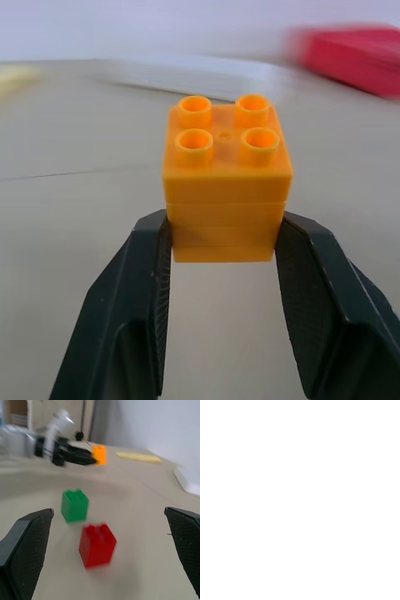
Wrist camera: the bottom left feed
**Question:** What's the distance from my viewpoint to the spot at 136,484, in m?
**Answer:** 0.435 meters

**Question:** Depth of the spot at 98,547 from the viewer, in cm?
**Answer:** 17.4 centimeters

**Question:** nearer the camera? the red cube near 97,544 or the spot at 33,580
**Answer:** the spot at 33,580

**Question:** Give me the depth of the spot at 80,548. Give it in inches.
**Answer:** 7.8 inches

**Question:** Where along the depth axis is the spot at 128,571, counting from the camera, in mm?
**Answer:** 191 millimeters

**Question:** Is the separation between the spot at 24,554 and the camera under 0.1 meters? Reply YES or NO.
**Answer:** YES

